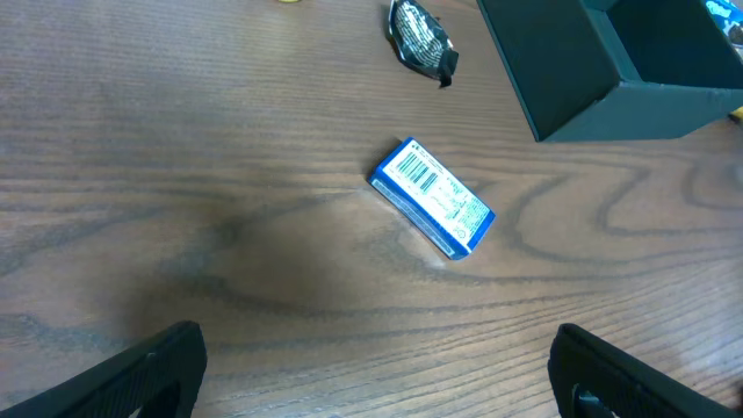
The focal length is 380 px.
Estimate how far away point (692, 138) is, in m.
0.412
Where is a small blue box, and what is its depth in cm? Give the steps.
Location: (437, 202)
Edge pixels: (388, 157), (478, 242)
Size in pixels = sqrt((478 - 388)^2 + (242 - 157)^2) = 124 px
Actual size: about 7.6 cm
Distance from the camera = focal length * actual size / size in pixels = 380 * 7.6 / 124 = 23.3 cm
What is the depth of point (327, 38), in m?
0.279
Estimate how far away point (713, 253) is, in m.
0.346
